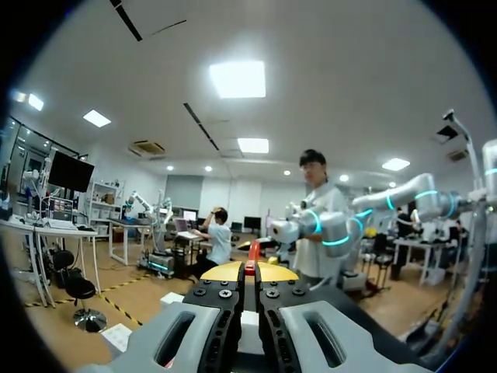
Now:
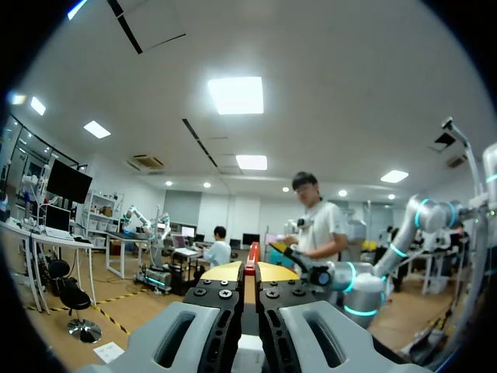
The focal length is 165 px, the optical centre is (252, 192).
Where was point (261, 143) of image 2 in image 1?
[263, 126]
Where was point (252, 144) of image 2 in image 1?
[254, 127]
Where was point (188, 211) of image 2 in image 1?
[189, 195]
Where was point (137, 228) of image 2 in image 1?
[140, 214]
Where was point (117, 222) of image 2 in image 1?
[119, 209]
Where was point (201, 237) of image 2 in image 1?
[203, 220]
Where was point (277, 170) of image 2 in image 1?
[279, 153]
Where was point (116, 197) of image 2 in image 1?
[117, 184]
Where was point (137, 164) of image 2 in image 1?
[138, 150]
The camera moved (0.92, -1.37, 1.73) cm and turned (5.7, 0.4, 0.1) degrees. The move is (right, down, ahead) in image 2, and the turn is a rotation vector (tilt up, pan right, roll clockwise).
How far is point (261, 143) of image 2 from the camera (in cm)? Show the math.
Same point in image 1: (263, 126)
Lens distortion: small
With the camera's turn undone = (263, 126) rotated by (-5.7, -0.4, -0.1) degrees = (261, 144)
Shift in y = 144 - 143 = 1 px, too small to triangulate
Estimated depth ~ 272.4 cm
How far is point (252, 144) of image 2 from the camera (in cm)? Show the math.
Same point in image 1: (254, 127)
Lens distortion: small
With the camera's turn undone = (254, 127) rotated by (-5.7, -0.4, -0.1) degrees = (253, 145)
Shift in x = 253 - 252 = 1 px, too small to triangulate
Estimated depth ~ 278.0 cm
